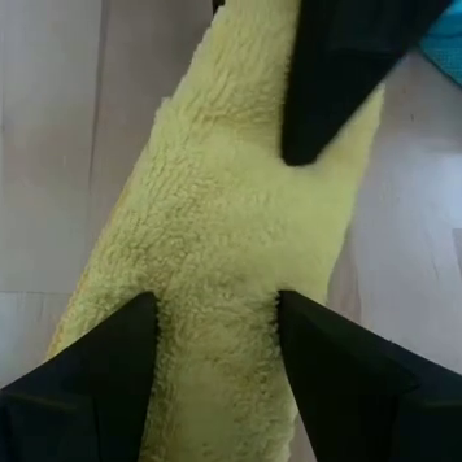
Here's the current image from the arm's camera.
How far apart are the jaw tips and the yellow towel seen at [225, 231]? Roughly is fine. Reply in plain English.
Around 2 cm to the yellow towel.

